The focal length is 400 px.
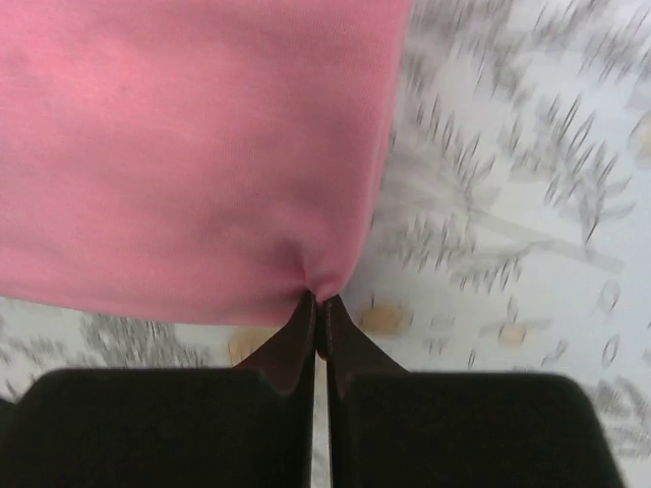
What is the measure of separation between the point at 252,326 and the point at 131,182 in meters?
0.072

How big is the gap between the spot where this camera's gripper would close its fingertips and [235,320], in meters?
0.038

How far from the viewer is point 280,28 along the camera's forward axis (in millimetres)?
104

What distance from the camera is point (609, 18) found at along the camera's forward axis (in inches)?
3.81

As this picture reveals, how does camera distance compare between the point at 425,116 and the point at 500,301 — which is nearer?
the point at 425,116

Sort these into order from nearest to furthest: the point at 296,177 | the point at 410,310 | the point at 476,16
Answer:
the point at 476,16 < the point at 296,177 < the point at 410,310

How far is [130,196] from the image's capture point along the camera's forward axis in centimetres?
13.5

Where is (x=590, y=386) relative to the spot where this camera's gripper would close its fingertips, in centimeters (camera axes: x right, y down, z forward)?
(10.4, 3.4, 0.4)

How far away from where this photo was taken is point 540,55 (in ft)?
0.337

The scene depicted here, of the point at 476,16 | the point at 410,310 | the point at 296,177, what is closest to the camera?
the point at 476,16

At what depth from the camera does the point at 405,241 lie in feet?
0.444

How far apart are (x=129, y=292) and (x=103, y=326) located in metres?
0.038

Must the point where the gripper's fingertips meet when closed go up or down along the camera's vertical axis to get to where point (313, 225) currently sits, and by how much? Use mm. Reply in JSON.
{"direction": "up", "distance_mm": 27}

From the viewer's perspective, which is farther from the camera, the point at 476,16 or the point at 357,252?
the point at 357,252

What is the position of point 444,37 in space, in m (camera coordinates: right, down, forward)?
(0.031, -0.056, 0.104)

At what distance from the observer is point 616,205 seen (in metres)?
0.118

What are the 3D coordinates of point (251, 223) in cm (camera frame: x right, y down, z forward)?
(-2.5, -0.9, 13.5)

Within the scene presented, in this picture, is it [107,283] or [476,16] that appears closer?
[476,16]

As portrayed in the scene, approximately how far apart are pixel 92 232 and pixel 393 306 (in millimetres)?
114

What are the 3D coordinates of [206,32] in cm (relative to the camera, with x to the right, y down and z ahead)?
(-3.2, -5.8, 10.6)

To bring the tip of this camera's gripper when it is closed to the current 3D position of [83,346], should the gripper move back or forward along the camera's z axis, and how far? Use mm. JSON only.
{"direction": "forward", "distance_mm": 41}

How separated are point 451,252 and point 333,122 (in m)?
0.058

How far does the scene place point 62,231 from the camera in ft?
0.484

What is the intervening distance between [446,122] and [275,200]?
57 mm

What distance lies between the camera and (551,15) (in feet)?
0.322

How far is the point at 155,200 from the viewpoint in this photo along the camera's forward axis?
13.5cm

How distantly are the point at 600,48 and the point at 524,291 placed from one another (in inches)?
2.96
